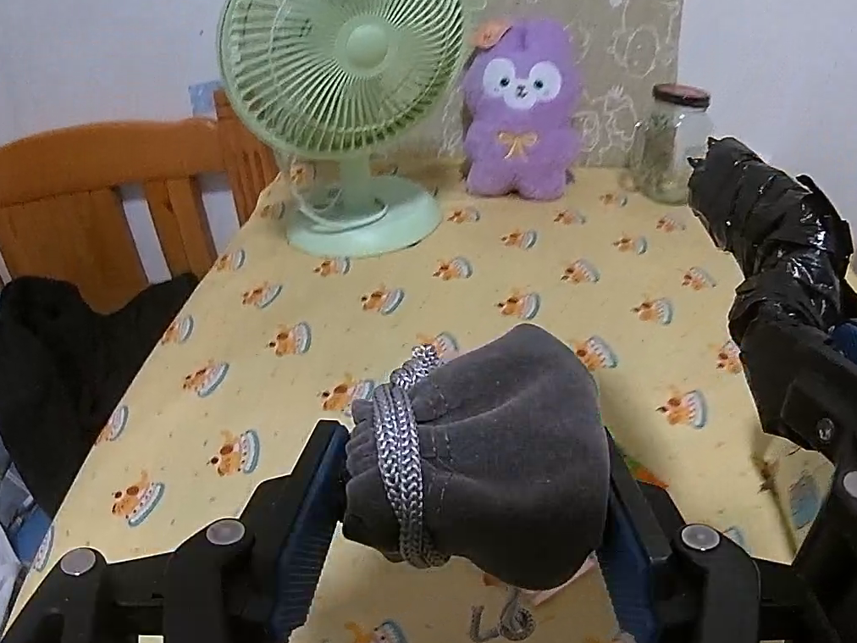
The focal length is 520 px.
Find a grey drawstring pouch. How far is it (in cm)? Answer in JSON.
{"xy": [495, 452], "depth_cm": 9.5}
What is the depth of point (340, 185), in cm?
54.7
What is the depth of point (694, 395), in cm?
34.3
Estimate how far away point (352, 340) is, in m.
0.41
